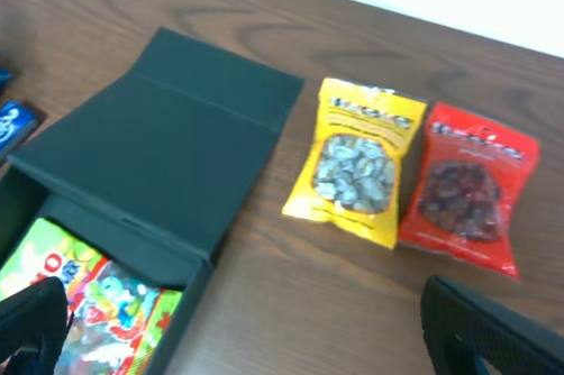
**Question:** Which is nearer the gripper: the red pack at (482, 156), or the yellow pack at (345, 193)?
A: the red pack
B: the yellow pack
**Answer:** B: the yellow pack

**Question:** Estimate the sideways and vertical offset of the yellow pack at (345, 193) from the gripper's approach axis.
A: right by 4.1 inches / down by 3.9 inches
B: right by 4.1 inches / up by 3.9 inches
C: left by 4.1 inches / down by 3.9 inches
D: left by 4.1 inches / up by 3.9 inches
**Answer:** A: right by 4.1 inches / down by 3.9 inches

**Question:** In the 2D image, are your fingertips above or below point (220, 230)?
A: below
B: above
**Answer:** A: below

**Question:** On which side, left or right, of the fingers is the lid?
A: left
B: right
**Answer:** A: left

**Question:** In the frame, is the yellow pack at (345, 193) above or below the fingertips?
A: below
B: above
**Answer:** B: above

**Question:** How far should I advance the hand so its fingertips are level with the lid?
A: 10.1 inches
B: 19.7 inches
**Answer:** A: 10.1 inches

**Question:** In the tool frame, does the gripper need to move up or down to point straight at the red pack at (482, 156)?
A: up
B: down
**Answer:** B: down

